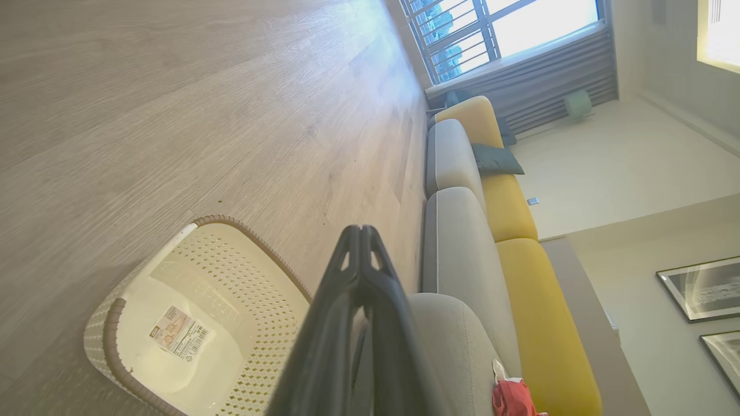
Relative to the camera, the surface at column 662, row 126 sits at a depth of 2.67 m.
In this image, the surface at column 602, row 44 is behind the surface at column 590, row 244 by roughly 0.73 m.
A straight line from the surface at column 612, row 168 to the surface at column 375, row 89 would be 2.42 m long.
Measured from the camera, the farther of the surface at column 612, row 168 and the surface at column 375, row 89 is the surface at column 612, row 168.
Relative to the camera, the surface at column 579, row 99 sits at a depth of 3.20 m.
A straight line from the surface at column 662, row 126 to the surface at column 590, row 244 would be 1.59 m long.
The camera depth at the surface at column 587, row 64 is 3.15 m.
